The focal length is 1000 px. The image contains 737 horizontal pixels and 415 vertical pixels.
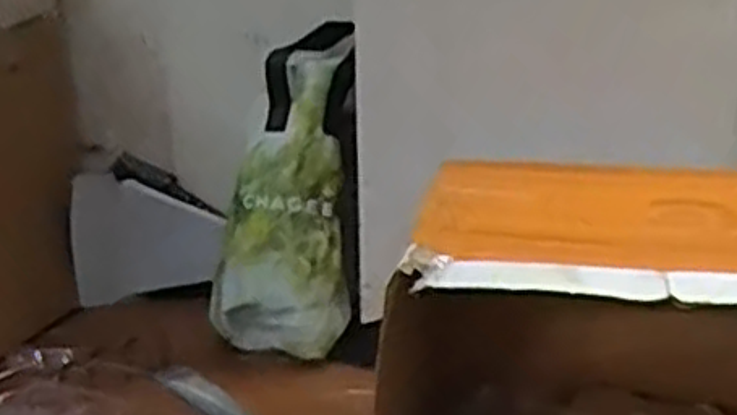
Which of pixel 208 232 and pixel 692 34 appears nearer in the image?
pixel 692 34

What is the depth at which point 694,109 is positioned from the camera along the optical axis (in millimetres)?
901

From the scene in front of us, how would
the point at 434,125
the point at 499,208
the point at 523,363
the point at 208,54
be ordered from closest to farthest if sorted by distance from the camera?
the point at 499,208 < the point at 523,363 < the point at 434,125 < the point at 208,54

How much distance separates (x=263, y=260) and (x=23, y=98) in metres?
0.321

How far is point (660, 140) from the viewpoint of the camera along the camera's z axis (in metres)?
0.921

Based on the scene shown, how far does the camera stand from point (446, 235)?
690 millimetres

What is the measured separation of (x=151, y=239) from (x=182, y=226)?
0.124 ft

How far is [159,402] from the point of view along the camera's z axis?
0.838 m

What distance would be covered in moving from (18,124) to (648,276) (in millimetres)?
727

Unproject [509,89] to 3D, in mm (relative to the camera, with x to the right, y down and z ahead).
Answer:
(133, -111, 953)

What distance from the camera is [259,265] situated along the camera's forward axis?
960 mm

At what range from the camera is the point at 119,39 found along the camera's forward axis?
1163 mm

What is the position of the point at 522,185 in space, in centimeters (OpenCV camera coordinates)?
(11.6, -1.6, 75.7)

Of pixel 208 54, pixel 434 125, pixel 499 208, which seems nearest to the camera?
pixel 499 208

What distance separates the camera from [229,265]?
3.232 feet

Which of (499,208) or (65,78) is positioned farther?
(65,78)

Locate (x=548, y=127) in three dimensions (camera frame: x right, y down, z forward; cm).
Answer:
(17.1, -7.6, 96.0)

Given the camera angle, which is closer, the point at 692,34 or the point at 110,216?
the point at 692,34

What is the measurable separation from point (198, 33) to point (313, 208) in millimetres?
246

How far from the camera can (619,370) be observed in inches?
36.27

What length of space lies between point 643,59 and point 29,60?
23.68 inches

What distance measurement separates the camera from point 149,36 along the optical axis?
1180 mm

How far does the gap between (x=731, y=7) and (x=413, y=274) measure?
0.429 metres
